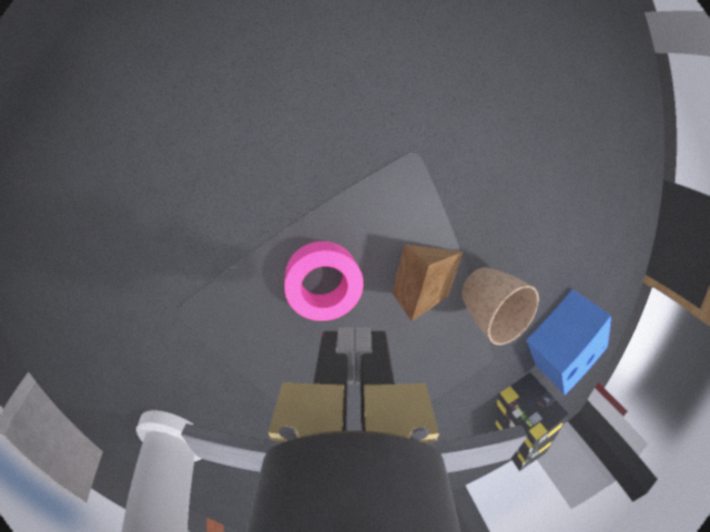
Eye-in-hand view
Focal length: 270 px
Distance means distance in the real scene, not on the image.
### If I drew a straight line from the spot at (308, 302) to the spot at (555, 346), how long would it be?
30.1 centimeters.

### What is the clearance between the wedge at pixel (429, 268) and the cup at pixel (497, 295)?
1.3 centimeters.

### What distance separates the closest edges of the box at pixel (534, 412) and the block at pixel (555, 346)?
1.4 centimeters.

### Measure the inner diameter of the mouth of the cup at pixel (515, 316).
5.3 centimeters.

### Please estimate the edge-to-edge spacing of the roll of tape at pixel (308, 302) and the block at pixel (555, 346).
26.0 centimeters.

